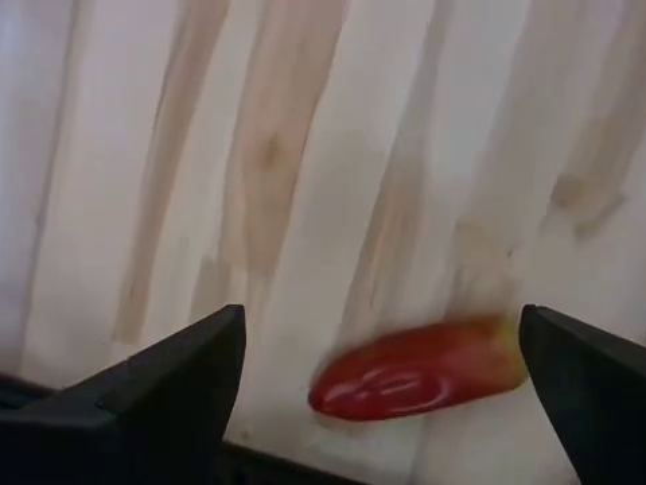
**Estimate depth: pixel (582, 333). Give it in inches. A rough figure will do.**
3 inches

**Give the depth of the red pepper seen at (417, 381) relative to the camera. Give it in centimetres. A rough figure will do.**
22 centimetres

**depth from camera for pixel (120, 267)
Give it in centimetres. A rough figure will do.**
26 centimetres

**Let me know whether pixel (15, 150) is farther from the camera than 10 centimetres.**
Yes

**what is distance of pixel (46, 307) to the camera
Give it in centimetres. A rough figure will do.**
27 centimetres

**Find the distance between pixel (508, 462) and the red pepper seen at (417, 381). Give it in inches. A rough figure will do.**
4 inches

